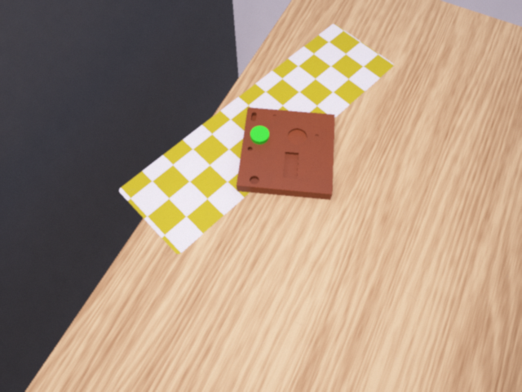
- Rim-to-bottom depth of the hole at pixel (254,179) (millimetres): 12
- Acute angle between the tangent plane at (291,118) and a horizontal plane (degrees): 0
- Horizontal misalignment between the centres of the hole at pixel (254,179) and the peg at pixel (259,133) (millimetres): 106
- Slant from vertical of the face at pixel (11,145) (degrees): 0
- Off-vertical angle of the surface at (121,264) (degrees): 90
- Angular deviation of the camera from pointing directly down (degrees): 25
